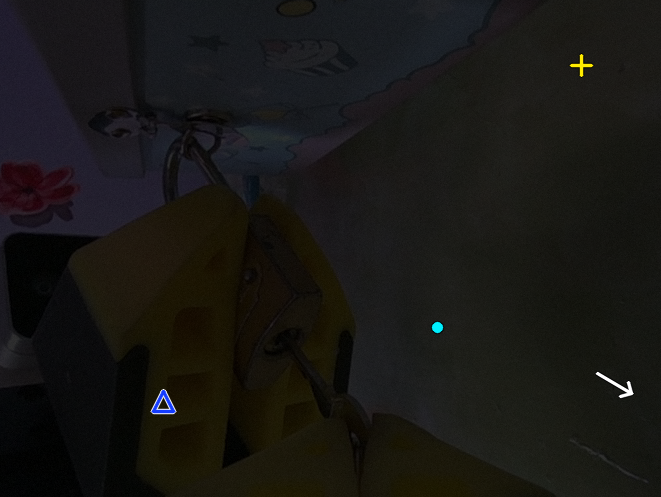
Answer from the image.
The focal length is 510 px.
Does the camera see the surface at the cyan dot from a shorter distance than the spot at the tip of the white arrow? no
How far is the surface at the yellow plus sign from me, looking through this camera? around 0.09 meters
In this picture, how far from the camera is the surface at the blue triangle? around 0.10 meters
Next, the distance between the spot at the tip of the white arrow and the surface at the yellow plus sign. around 0.06 meters
